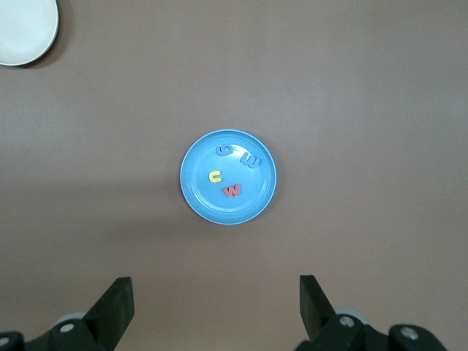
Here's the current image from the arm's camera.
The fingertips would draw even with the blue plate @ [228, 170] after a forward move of 0.440 metres.
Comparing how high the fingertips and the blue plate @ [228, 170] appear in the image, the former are lower.
